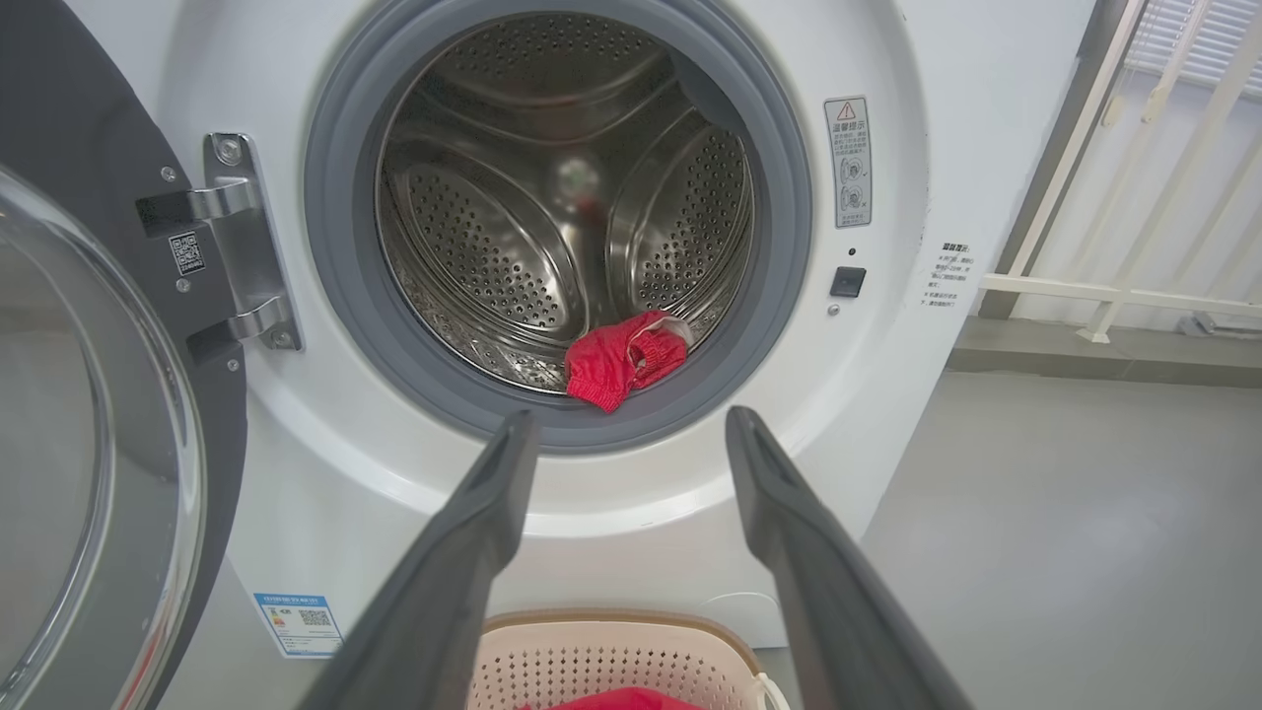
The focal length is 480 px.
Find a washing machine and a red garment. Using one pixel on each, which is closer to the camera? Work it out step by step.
Washing machine: pixel (348, 195), depth: about 28.5 cm
Red garment: pixel (628, 353), depth: about 41.1 cm
Compare the depths: 28.5 < 41.1
Closer: washing machine
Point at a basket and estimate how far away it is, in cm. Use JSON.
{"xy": [558, 657], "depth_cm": 43.6}
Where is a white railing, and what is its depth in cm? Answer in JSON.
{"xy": [1141, 282], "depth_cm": 129.1}
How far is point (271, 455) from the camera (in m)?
0.347
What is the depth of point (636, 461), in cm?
40.6
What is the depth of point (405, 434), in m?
0.373
